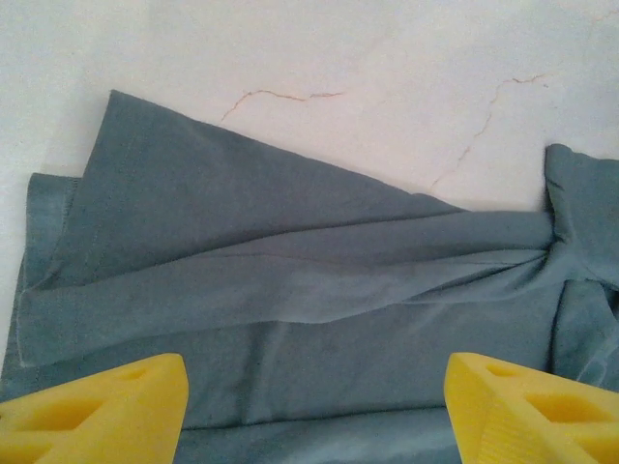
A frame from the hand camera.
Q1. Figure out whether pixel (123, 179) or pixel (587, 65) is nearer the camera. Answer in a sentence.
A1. It's pixel (123, 179).

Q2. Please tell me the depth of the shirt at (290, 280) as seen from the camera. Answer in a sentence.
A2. The camera is 9.1 in from the shirt at (290, 280).

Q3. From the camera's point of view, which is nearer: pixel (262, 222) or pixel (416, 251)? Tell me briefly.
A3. pixel (262, 222)

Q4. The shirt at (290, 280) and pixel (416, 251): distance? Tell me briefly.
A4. Roughly 4.2 in.

